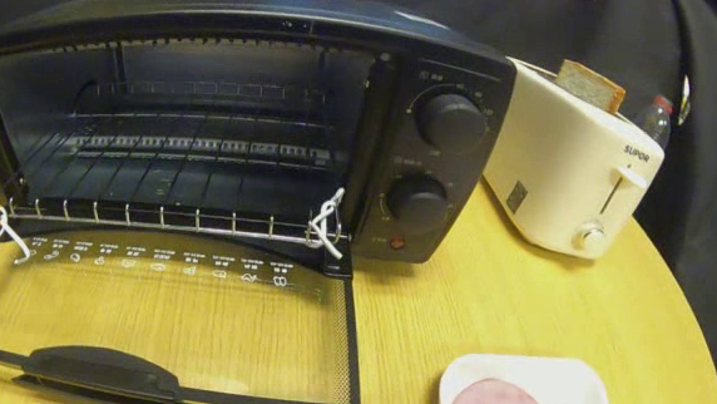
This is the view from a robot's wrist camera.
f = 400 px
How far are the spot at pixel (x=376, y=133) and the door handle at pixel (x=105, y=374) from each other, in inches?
7.9 inches.

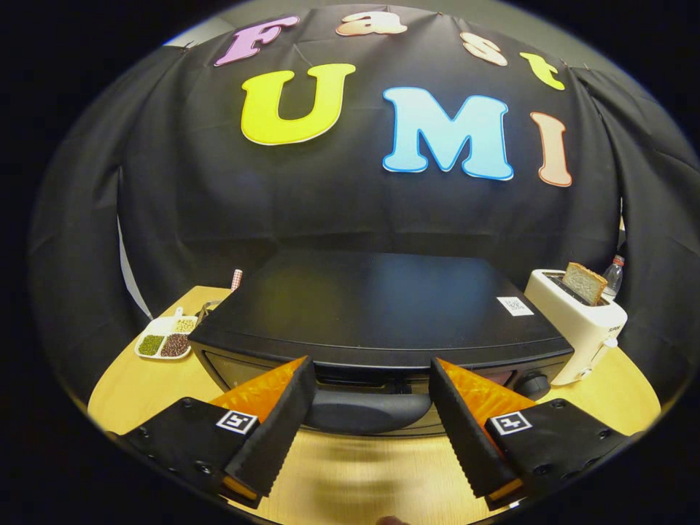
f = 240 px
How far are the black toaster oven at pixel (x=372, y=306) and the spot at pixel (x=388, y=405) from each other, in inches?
4.0 inches.

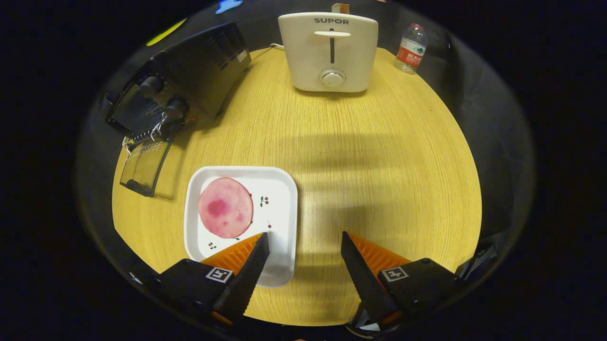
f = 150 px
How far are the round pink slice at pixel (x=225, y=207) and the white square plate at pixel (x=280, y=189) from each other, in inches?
2.8 inches.

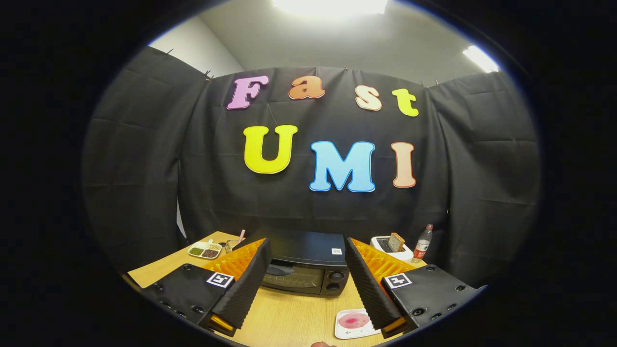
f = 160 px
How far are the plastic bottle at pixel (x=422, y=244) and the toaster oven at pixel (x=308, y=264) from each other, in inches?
20.1 inches.

